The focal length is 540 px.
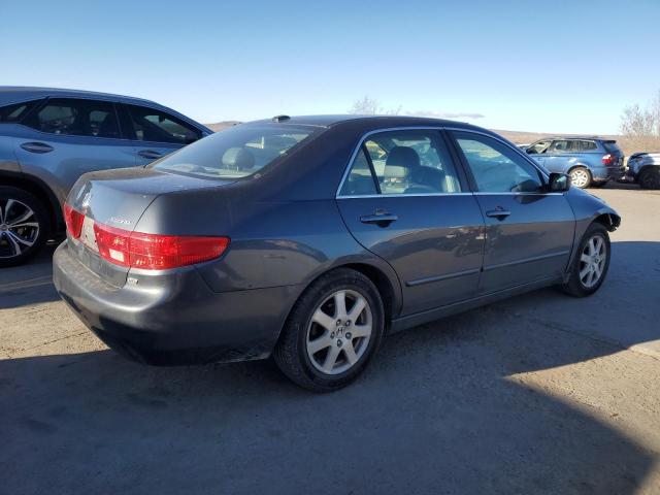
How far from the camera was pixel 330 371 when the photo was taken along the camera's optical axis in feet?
9.96

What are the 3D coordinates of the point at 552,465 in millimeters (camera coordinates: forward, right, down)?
(2479, 1028, 1009)

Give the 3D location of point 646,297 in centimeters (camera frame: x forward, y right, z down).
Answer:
(500, 295, 47)

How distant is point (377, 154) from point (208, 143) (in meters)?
1.20

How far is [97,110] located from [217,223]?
3853 millimetres

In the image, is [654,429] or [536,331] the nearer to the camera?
[654,429]

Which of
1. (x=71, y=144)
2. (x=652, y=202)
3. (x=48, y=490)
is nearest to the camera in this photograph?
(x=48, y=490)

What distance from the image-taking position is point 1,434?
254 cm

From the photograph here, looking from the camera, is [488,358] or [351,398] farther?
[488,358]

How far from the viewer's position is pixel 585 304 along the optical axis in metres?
4.77

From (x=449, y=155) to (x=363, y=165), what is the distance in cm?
84

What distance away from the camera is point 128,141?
572 centimetres

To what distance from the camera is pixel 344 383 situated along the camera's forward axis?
10.2 ft

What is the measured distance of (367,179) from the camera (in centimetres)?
320

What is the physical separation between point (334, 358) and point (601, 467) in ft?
4.61

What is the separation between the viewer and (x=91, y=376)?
123 inches

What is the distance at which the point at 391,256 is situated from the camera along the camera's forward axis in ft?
10.4

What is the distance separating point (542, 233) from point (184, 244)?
116 inches

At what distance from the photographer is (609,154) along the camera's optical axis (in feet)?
52.1

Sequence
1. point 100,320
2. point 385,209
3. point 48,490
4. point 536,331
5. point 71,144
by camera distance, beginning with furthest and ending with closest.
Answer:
point 71,144
point 536,331
point 385,209
point 100,320
point 48,490

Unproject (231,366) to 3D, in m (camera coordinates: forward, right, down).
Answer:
(3.35, -0.62, 0.74)

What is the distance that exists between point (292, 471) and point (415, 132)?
230cm

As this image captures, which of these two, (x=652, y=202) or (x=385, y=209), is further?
(x=652, y=202)
